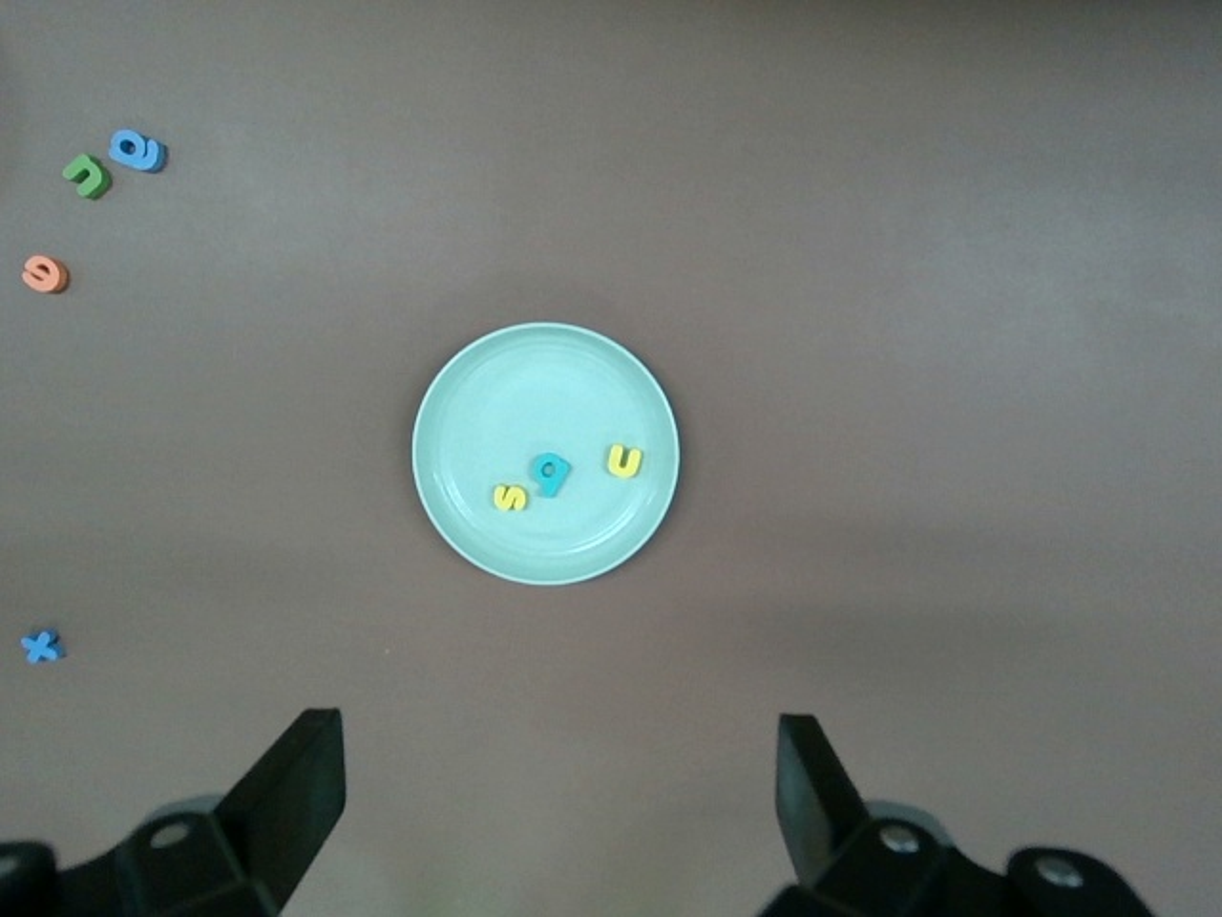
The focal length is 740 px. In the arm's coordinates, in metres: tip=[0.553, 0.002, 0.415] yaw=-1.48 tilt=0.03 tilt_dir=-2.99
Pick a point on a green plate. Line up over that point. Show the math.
Green plate: pixel (457, 404)
Spot straight below the gripper: (595, 459)
Gap right in the picture ≈ -0.103 m
Gap up in the picture ≈ 0.045 m
Picture right, in the arm's axes = (cos(yaw), sin(yaw)) = (cos(-1.48), sin(-1.48)) = (0.091, -0.996)
Picture up, in the arm's axes = (-sin(yaw), cos(yaw)) = (0.996, 0.091)
Move = gap right × picture right + gap up × picture up = -0.103 × (0.091, -0.996) + 0.045 × (0.996, 0.091) = (0.035, 0.107) m
Target = tip + move = (0.553, 0.002) + (0.035, 0.107) = (0.588, 0.109) m
Distance to move = √(0.035² + 0.107²) = 0.113 m
Lined up already (within 0.02 m)? 0.113 ≥ 0.02, so no
